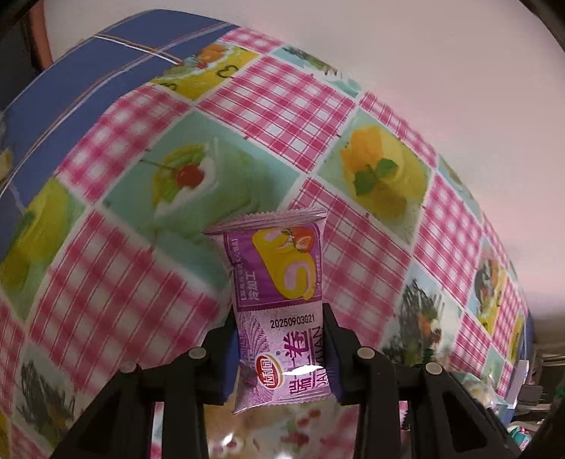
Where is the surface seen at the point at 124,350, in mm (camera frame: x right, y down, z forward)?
(-103, 76, 111)

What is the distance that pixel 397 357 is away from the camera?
16.5 centimetres

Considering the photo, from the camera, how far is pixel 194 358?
6.5 cm

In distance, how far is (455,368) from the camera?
184mm

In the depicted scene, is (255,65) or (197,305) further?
(255,65)

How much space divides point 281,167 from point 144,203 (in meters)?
0.11

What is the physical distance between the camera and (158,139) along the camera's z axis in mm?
162

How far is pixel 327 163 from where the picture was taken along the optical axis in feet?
0.66

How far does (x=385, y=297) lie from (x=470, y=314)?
0.16m

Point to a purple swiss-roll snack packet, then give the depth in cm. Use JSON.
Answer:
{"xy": [275, 270], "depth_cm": 9.3}

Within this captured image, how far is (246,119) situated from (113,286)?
0.565 feet

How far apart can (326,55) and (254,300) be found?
30.2 centimetres

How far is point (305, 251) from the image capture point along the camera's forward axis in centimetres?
9.5

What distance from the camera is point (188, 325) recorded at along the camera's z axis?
130mm

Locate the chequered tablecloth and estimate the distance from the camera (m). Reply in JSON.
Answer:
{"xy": [108, 293], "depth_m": 0.119}

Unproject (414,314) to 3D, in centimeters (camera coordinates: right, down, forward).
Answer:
(12.4, 7.7, 18.2)

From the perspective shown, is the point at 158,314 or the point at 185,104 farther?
the point at 185,104

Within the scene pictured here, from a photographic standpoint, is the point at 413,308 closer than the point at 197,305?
No

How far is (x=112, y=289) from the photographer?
0.396ft
